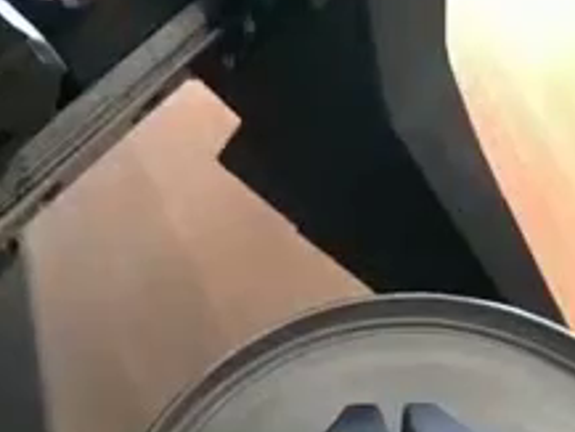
Compute the depth of point (234, 412) in camera coordinates. Report lengths in metres.
Answer: 0.117
distance from camera to point (560, 367) in metres?
Answer: 0.118
Is the gap between the camera and point (115, 104) smaller than 0.2 m? Answer yes or no.
Answer: Yes.
